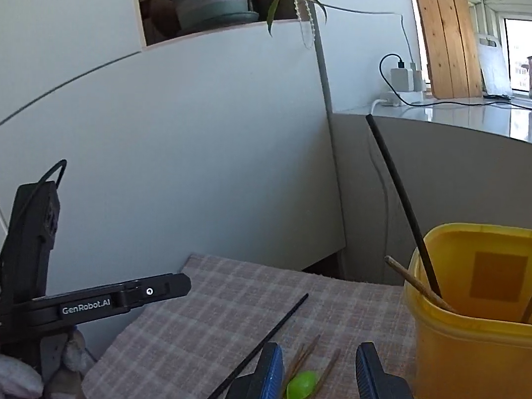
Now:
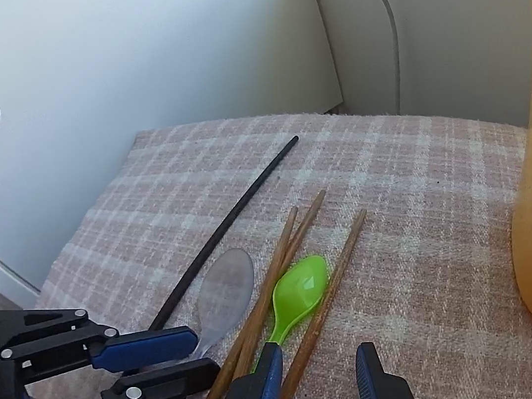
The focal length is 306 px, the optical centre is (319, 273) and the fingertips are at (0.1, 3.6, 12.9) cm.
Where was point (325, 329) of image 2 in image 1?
out of view
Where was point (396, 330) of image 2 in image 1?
out of view
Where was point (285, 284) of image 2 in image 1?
[293, 383]
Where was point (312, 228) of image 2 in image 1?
[311, 355]
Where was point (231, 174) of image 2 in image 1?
[264, 312]
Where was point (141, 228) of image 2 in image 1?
[200, 332]
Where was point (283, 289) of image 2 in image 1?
[292, 385]
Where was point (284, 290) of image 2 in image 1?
[292, 386]
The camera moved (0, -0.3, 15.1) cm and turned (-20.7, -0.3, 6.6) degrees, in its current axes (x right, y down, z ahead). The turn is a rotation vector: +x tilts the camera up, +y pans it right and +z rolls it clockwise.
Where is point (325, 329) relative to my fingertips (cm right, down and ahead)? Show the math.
In image 1: out of view, so can't triangulate
Depth by eye ≈ 14.2 cm
Right of the camera = (x - centre x) · depth / focal length = (325 - 319) · 14.2 / 306 = 0.3 cm
Down from the camera = (y - centre y) · depth / focal length = (329 - 273) · 14.2 / 306 = 2.6 cm
From the fingertips = (right, down, depth) - fingertips = (0.3, 2.6, 14.2) - (0.1, 3.6, 12.9) = (0.2, -1.0, 1.3) cm
Between the fingers? maybe
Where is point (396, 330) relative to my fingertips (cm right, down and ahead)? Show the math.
In image 1: out of view, so can't triangulate
Depth by eye ≈ 13.3 cm
Right of the camera ≈ 3.5 cm
Down from the camera ≈ 2.6 cm
From the fingertips = (right, down, depth) - fingertips = (3.5, 2.6, 13.3) - (0.1, 3.6, 12.9) = (3.4, -1.0, 0.4) cm
Between the fingers? maybe
